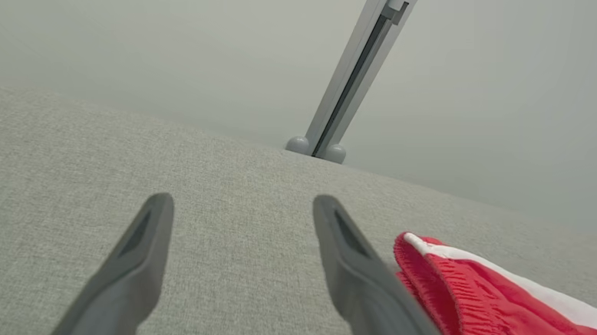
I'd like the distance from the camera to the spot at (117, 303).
About 6.7 cm from the camera.

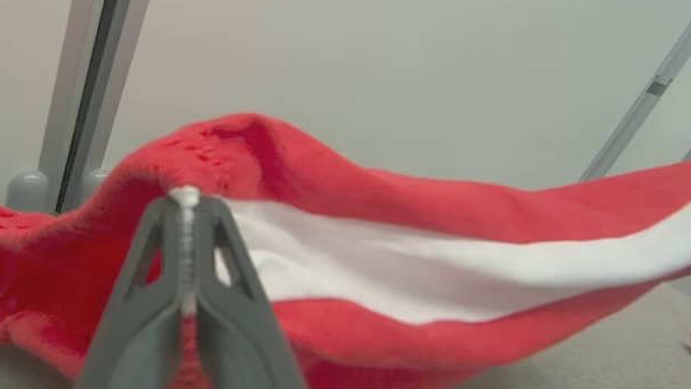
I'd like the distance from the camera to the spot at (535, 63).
About 93.5 cm from the camera.

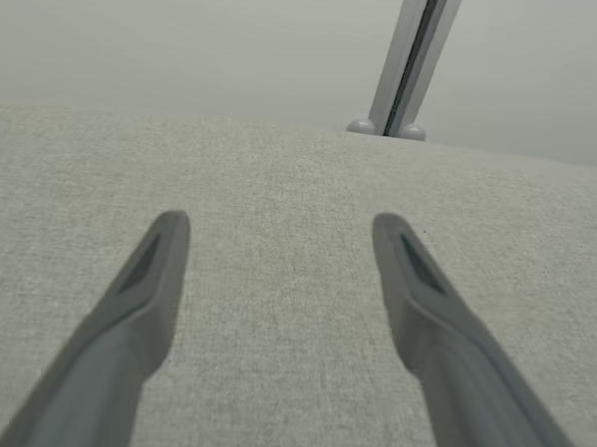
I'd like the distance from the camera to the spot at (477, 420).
About 6.5 cm from the camera.

